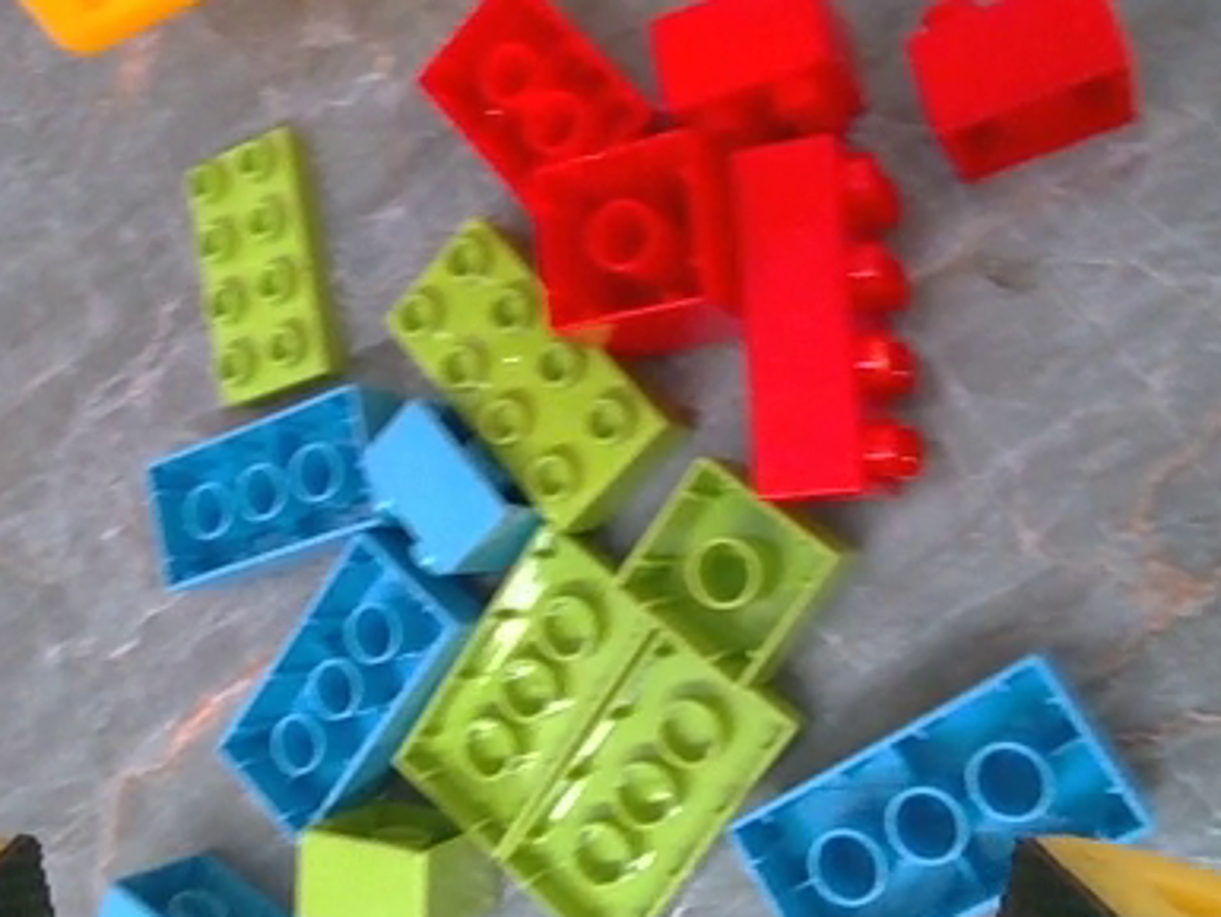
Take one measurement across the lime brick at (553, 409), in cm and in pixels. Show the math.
Physical size ≈ 6.6 cm
Edges: (426, 269), (627, 490)
Apparent size = sqrt((627 - 426)^2 + (490 - 269)^2) = 299 px
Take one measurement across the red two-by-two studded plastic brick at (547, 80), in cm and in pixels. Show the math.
Physical size ≈ 3.2 cm
Edges: (478, 150), (588, 40)
Apparent size = sqrt((588 - 478)^2 + (150 - 40)^2) = 156 px
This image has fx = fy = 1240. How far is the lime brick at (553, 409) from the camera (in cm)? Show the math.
Distance = focal length * physical size / apparent size = 1240 * 6.6 / 299 = 27.4 cm
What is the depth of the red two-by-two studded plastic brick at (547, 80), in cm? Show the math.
Distance = focal length * physical size / apparent size = 1240 * 3.2 / 156 = 25.4 cm
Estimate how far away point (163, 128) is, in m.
0.336
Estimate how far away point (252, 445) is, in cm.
29.0
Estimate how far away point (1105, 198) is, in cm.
22.4
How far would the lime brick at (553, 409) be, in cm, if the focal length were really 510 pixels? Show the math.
Distance = focal length * physical size / apparent size = 510 * 6.6 / 299 = 11.3 cm
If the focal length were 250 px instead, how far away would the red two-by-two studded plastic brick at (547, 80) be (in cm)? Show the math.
Distance = focal length * physical size / apparent size = 250 * 3.2 / 156 = 5.1 cm
